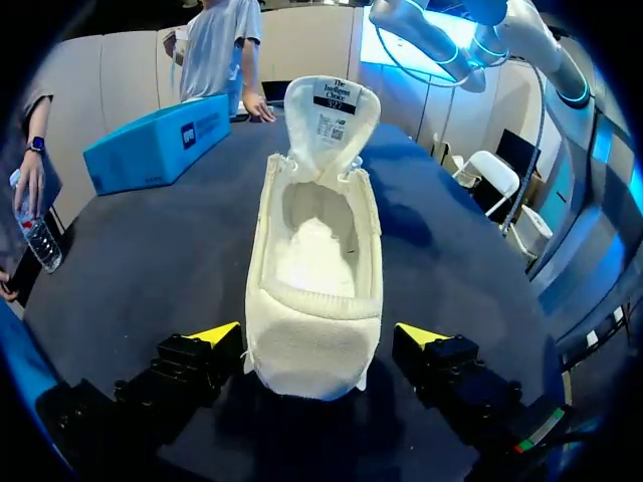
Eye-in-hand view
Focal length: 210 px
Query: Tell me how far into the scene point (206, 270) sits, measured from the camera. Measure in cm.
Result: Approx. 20.4 centimetres.
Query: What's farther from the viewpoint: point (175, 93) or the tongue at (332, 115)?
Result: Point (175, 93).
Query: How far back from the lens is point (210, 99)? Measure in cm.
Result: Approx. 40.6 centimetres.
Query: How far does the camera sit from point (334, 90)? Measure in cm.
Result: Approx. 13.2 centimetres.
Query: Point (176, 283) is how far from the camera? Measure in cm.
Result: Approx. 18.7 centimetres.
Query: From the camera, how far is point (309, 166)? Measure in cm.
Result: Approx. 16.0 centimetres.
